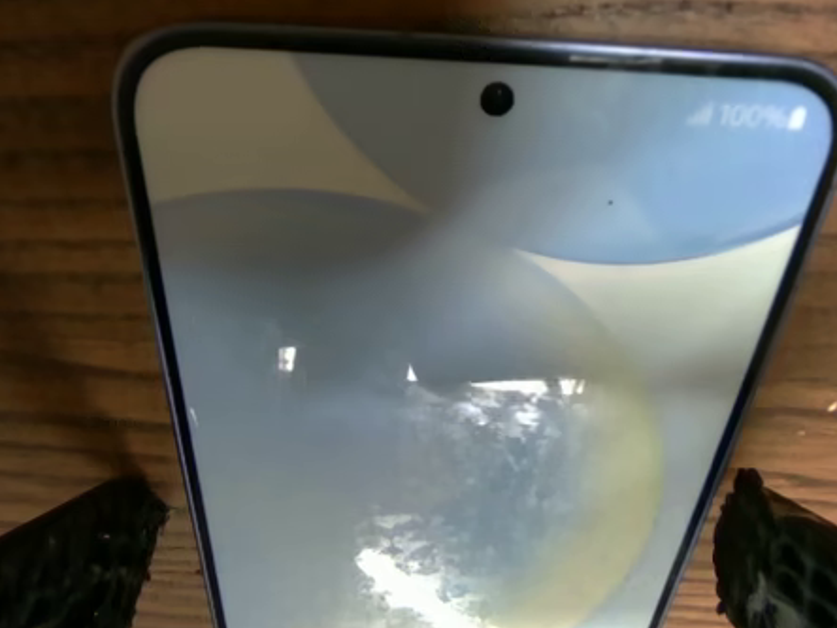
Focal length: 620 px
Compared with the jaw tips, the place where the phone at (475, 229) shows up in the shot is higher.
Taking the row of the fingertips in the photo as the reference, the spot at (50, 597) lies below it.
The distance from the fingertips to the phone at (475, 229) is 4.9 cm.
